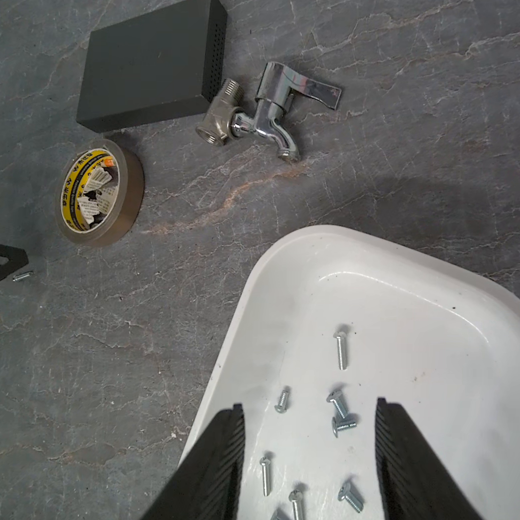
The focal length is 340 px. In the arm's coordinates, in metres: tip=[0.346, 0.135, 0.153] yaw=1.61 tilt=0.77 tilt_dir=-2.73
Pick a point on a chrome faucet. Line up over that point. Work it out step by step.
Chrome faucet: at (228, 123)
Going straight down, the gripper lands at: (382, 375)
Offset right in the picture: about -0.116 m
Offset up in the picture: about 0.184 m
Picture right, in the arm's axes = (cos(yaw), sin(yaw)) = (cos(1.61), sin(1.61)) = (-0.039, 0.999)
Picture up, in the arm's axes = (-sin(yaw), cos(yaw)) = (-0.999, -0.039)
Move = offset right * picture right + offset up * picture up = -0.116 * (-0.039, 0.999) + 0.184 * (-0.999, -0.039) = (-0.179, -0.123) m
Goal = tip + move = (0.346, 0.135) + (-0.179, -0.123) = (0.167, 0.012) m
Length of the move = sqrt((-0.179)^2 + (-0.123)^2) = 0.217 m
Lined up to begin with (within 0.02 m)? 0.217 >= 0.02, so no
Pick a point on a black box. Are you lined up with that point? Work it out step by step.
Black box: at (154, 56)
Going straight down, the gripper lands at: (382, 375)
Offset right in the picture: about -0.204 m
Offset up in the picture: about 0.268 m
Picture right, in the arm's axes = (cos(yaw), sin(yaw)) = (cos(1.61), sin(1.61)) = (-0.039, 0.999)
Picture up, in the arm's axes = (-sin(yaw), cos(yaw)) = (-0.999, -0.039)
Move = offset right * picture right + offset up * picture up = -0.204 * (-0.039, 0.999) + 0.268 * (-0.999, -0.039) = (-0.260, -0.214) m
Goal = tip + move = (0.346, 0.135) + (-0.260, -0.214) = (0.086, -0.079) m
Length of the move = sqrt((-0.260)^2 + (-0.214)^2) = 0.337 m
Lined up (within 0.02 m)? 0.337 >= 0.02, so no
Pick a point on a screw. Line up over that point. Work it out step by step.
Screw: at (348, 495)
Going straight down, the gripper lands at: (382, 375)
Offset right in the picture: about -0.025 m
Offset up in the picture: about -0.069 m
Picture right, in the arm's axes = (cos(yaw), sin(yaw)) = (cos(1.61), sin(1.61)) = (-0.039, 0.999)
Picture up, in the arm's axes = (-sin(yaw), cos(yaw)) = (-0.999, -0.039)
Move = offset right * picture right + offset up * picture up = -0.025 * (-0.039, 0.999) + (-0.069) * (-0.999, -0.039) = (0.070, -0.022) m
Goal = tip + move = (0.346, 0.135) + (0.070, -0.022) = (0.416, 0.113) m
Length of the move = sqrt(0.070^2 + (-0.022)^2) = 0.073 m
Lined up to begin with (within 0.02 m)? 0.073 >= 0.02, so no
